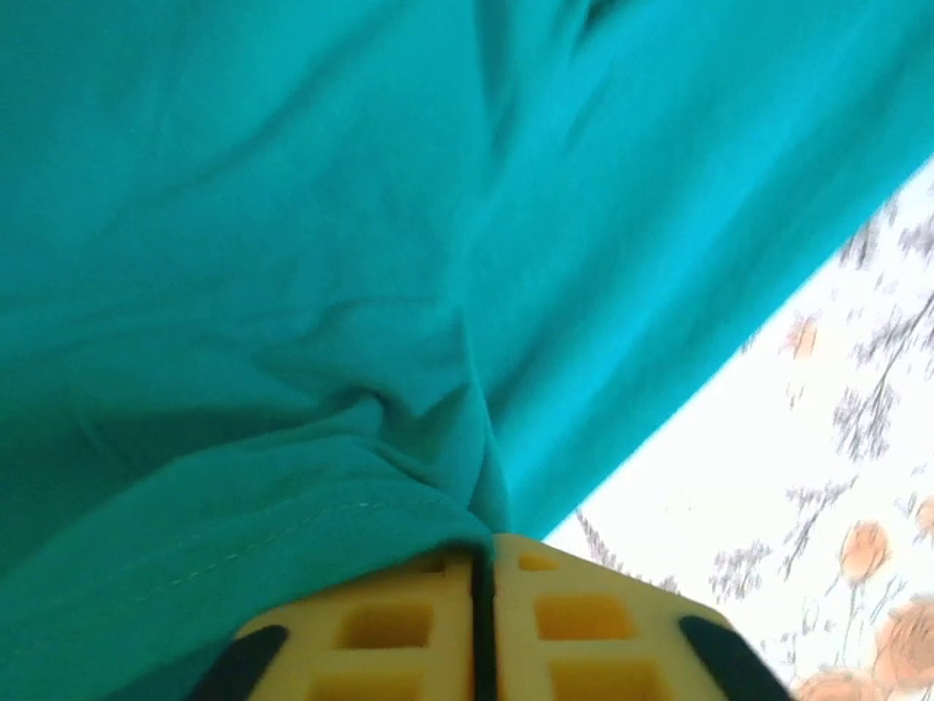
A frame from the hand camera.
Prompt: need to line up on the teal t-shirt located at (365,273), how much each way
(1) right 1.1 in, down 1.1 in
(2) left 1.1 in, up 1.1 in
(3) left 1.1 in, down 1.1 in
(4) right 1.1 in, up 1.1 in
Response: (2)

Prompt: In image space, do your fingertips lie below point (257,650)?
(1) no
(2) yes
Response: (1)

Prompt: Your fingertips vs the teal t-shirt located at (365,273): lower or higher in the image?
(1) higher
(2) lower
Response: (2)

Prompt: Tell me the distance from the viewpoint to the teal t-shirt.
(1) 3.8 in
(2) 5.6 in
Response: (2)

